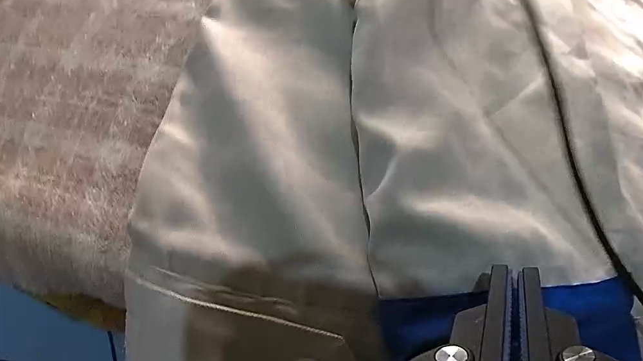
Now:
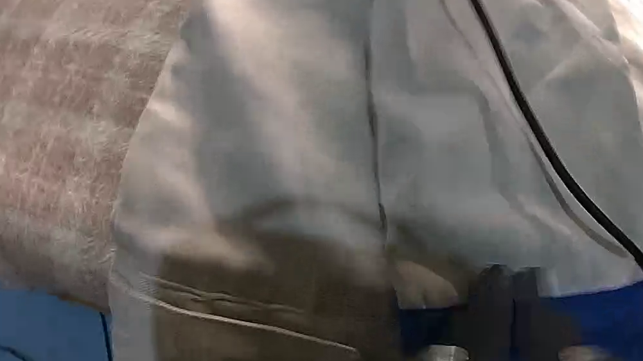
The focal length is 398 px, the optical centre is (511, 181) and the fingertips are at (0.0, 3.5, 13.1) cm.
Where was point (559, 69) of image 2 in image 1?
[532, 87]
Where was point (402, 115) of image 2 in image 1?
[380, 133]
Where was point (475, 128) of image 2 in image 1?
[452, 141]
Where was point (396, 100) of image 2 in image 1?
[374, 120]
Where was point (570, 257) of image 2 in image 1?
[545, 256]
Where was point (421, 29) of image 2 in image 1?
[399, 55]
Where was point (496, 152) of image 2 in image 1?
[472, 163]
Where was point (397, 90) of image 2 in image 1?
[377, 109]
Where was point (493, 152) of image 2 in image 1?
[470, 162]
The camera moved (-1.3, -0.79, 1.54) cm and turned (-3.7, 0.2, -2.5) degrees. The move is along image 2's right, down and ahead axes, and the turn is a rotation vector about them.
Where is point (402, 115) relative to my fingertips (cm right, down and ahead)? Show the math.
Same point in image 1: (380, 133)
Lens distortion: too large to triangulate
Depth: about 13.5 cm
Right of the camera = (x - centre x) * depth / focal length = (402 - 511) * 13.5 / 398 = -3.7 cm
Down from the camera = (y - centre y) * depth / focal length = (115 - 181) * 13.5 / 398 = -2.2 cm
From the fingertips = (right, down, depth) - fingertips = (-3.7, -2.2, 13.5) - (0.0, 3.5, 13.1) = (-3.7, -5.7, 0.4) cm
Between the fingers? no
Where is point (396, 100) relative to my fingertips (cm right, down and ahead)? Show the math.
Same point in image 1: (374, 120)
Lens distortion: too large to triangulate
Depth: about 13.6 cm
Right of the camera: about -4.1 cm
Down from the camera: about -2.9 cm
From the fingertips = (right, down, depth) - fingertips = (-4.1, -2.9, 13.6) - (0.0, 3.5, 13.1) = (-4.1, -6.4, 0.5) cm
Between the fingers? no
